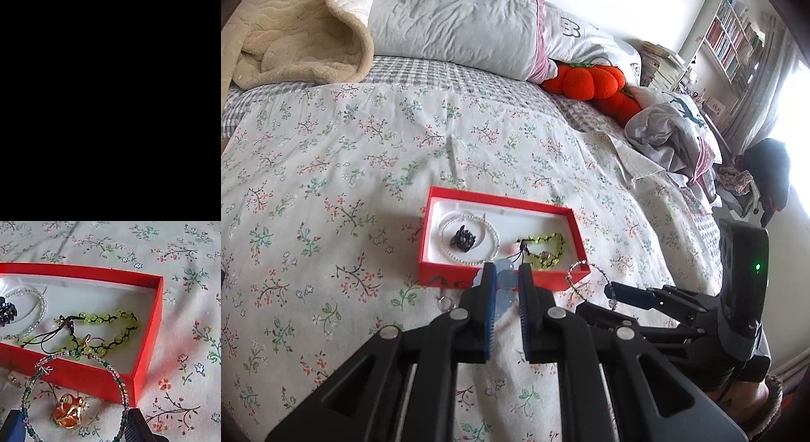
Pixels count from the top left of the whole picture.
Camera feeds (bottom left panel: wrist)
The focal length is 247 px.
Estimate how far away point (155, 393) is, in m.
0.20
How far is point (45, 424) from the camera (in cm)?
20.2
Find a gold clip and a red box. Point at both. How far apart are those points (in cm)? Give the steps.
Gold clip: at (69, 411), depth: about 19.2 cm
Red box: at (75, 268), depth: about 21.2 cm
Offset across the image: about 12.2 cm
Depth offset = 21.2 - 19.2 = 2.0 cm
Straight-line distance = sqrt(offset across the image^2 + depth offset^2) = sqrt(12.2^2 + 2.0^2) = 12.4 cm
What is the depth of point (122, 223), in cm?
34.2
